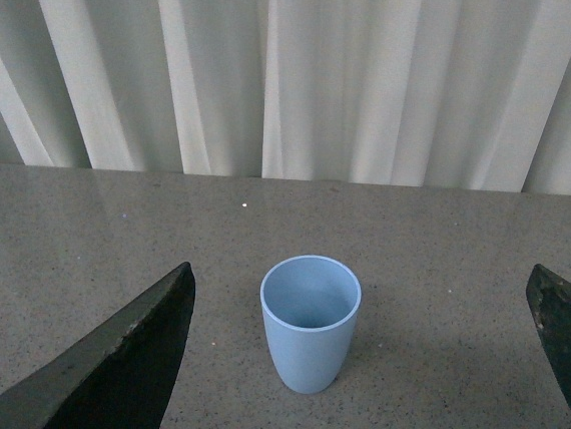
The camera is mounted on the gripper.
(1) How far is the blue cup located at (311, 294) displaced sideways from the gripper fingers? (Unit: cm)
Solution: left by 1.7 centimeters
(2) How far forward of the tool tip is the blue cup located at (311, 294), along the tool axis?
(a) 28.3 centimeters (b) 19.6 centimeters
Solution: (b) 19.6 centimeters
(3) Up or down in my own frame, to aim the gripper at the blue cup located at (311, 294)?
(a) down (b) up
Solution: (a) down
